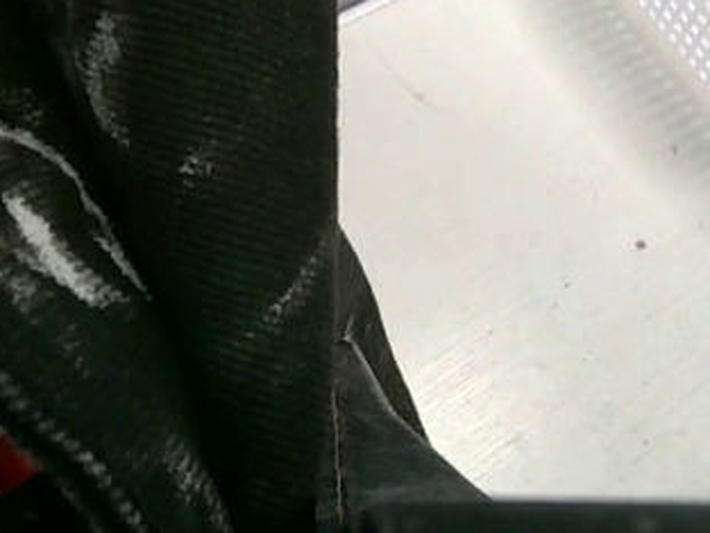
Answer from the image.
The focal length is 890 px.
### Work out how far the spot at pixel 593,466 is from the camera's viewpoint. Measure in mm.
491

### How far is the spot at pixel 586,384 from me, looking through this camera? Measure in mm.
507

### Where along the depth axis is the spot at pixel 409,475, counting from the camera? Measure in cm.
8.8

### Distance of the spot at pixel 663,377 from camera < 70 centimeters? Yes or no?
Yes

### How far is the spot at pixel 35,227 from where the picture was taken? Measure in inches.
2.9

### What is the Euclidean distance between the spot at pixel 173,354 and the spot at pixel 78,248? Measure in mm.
13

